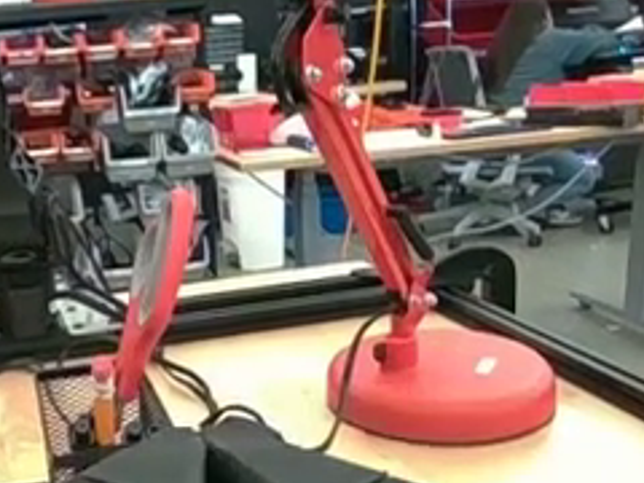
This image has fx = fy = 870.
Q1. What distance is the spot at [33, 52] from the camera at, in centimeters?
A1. 210.5

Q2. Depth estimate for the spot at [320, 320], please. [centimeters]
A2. 78.0

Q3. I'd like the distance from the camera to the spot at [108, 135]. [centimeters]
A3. 217.0

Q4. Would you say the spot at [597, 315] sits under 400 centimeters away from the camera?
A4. Yes.

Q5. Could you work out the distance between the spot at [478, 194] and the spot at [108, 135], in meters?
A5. 2.222

